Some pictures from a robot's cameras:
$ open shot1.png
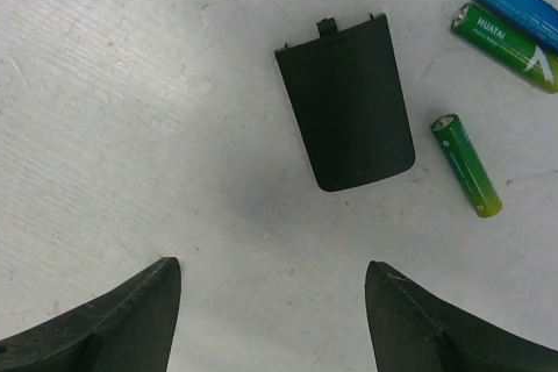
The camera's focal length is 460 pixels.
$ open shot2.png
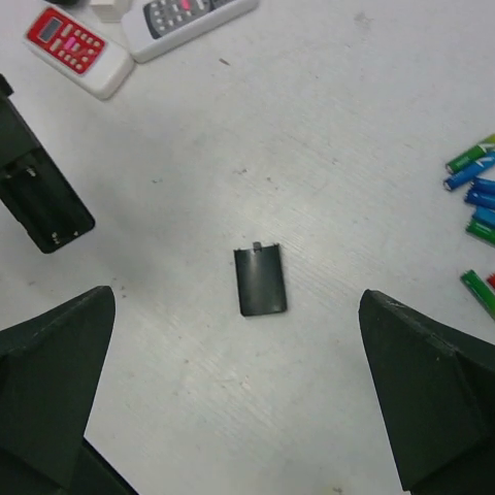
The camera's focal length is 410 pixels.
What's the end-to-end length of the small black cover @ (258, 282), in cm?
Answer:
6.0 cm.
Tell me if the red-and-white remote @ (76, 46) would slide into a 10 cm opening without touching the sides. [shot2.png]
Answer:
Yes.
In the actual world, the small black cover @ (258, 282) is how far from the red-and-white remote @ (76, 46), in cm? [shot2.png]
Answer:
30.3 cm.
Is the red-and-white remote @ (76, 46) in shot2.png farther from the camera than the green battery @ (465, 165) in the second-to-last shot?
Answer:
Yes.
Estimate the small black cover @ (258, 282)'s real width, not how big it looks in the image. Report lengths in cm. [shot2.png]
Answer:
3.8 cm.
